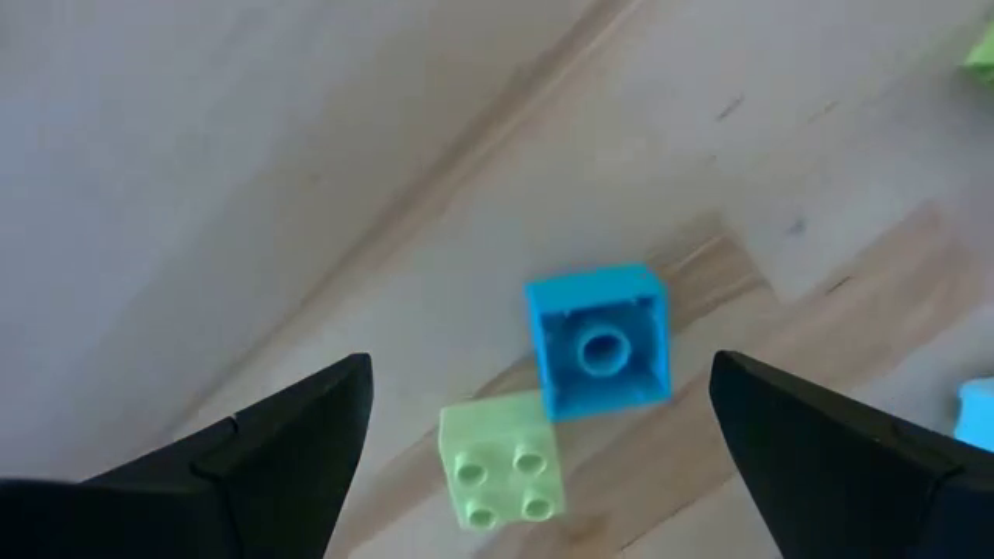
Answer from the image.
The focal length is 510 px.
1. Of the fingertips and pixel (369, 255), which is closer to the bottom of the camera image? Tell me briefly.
The fingertips are closer to the bottom edge than pixel (369, 255).
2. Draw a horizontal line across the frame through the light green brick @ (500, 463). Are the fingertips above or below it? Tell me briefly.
The fingertips appear above the light green brick @ (500, 463) in the frame.
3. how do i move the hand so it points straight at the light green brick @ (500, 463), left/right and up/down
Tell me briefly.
I'd say 1.0cm to the left and 3.8cm down.
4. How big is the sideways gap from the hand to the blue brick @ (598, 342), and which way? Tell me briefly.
Just about 1.5cm to the right.
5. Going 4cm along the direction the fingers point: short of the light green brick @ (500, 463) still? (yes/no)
No
